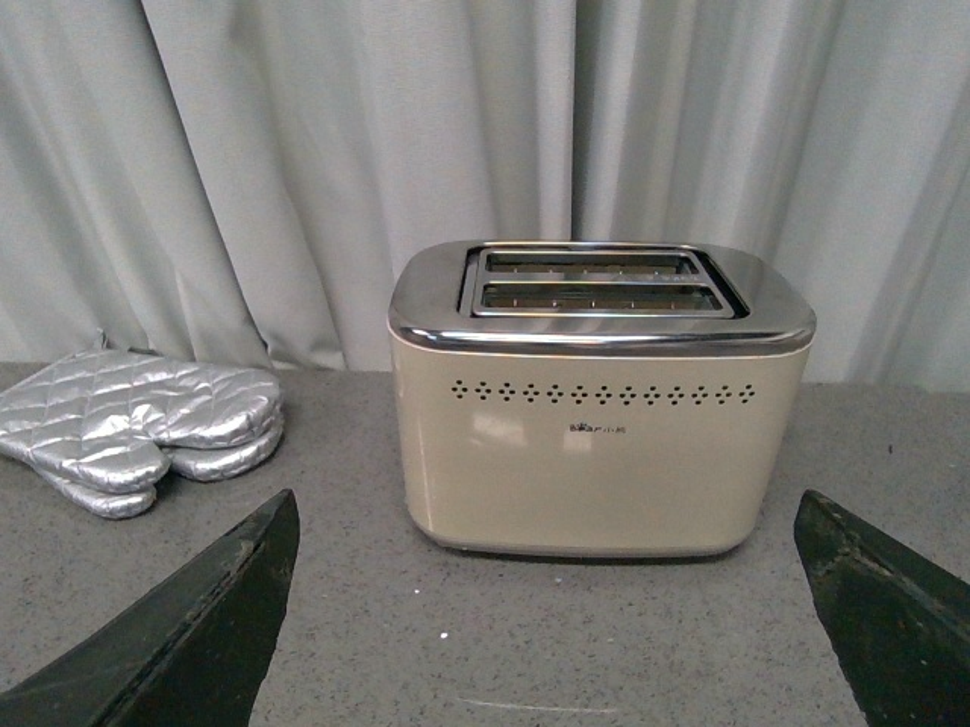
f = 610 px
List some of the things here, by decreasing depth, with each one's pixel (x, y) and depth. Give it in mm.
- white curtain: [228, 180]; 513 mm
- silver oven mitt: [94, 421]; 500 mm
- silver oven mitt: [123, 506]; 448 mm
- cream toaster: [553, 399]; 340 mm

